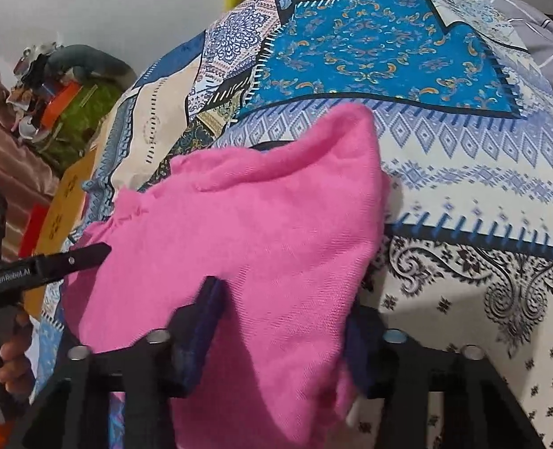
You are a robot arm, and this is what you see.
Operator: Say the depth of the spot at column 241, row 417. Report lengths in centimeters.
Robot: 9.2 cm.
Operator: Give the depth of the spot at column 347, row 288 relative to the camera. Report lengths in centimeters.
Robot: The spot at column 347, row 288 sits about 10.1 cm away.
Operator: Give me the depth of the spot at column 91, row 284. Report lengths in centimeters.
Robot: Its depth is about 20.4 cm.
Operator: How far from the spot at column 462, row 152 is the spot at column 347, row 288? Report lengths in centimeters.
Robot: Close to 12.9 cm.
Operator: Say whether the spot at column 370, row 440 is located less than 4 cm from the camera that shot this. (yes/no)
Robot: no
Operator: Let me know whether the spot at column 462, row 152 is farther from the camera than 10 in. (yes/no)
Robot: no
